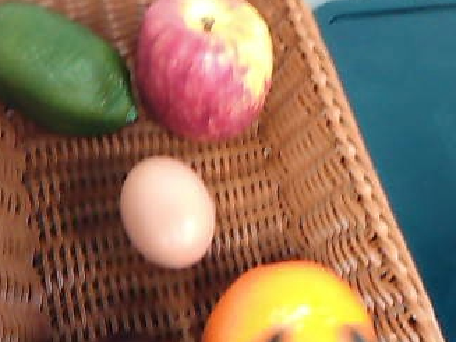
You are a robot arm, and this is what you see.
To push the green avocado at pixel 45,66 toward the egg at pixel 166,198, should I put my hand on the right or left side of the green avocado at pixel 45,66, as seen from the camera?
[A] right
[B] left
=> B
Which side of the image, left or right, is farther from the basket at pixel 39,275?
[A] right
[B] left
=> A
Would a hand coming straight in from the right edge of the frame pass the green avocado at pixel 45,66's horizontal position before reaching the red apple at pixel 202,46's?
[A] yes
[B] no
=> B
